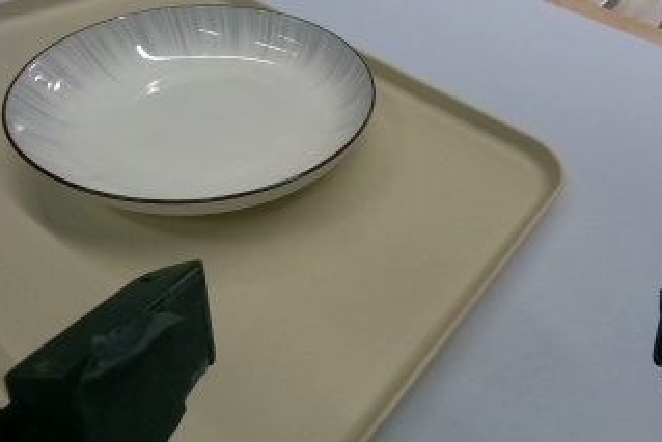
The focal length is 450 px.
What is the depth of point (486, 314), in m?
0.206
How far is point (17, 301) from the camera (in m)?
0.186
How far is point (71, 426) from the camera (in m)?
0.053
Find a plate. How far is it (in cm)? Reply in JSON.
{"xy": [187, 98], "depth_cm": 27.3}
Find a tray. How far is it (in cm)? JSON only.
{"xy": [401, 260], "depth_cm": 21.9}
